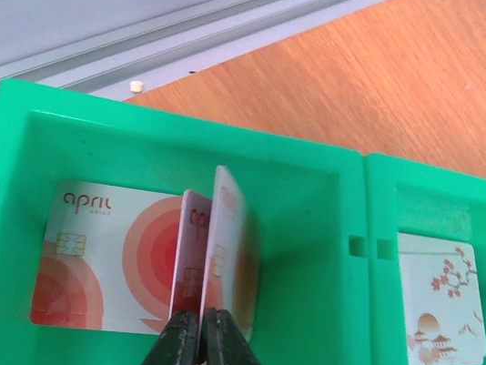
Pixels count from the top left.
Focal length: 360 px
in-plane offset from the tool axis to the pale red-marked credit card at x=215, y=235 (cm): right: 0.3, up: 2.2
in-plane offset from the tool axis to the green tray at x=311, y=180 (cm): right: 3.9, up: 2.4
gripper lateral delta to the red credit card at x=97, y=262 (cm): left: 4.3
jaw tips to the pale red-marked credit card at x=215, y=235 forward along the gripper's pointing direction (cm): 1.2
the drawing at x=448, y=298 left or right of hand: right
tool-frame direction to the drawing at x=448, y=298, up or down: down
